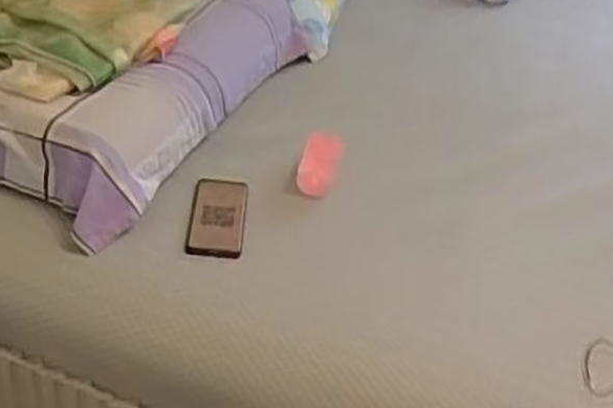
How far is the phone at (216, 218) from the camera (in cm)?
110.2
